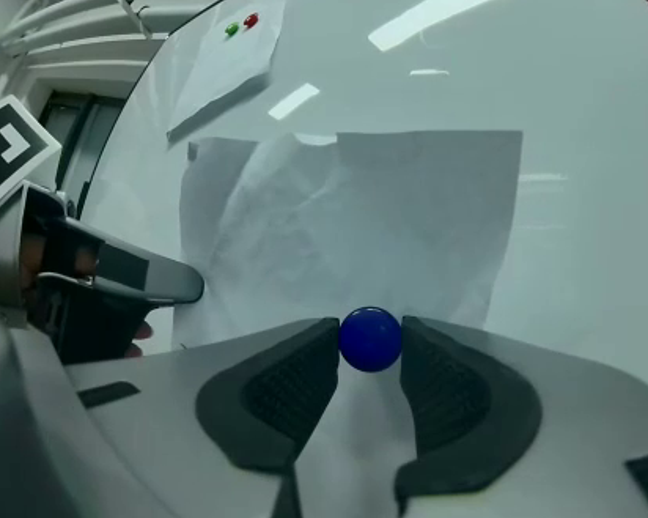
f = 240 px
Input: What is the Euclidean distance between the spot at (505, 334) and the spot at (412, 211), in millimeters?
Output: 84 millimeters
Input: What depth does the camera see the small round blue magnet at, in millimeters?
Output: 112 millimeters
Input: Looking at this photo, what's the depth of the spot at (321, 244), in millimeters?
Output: 156 millimeters
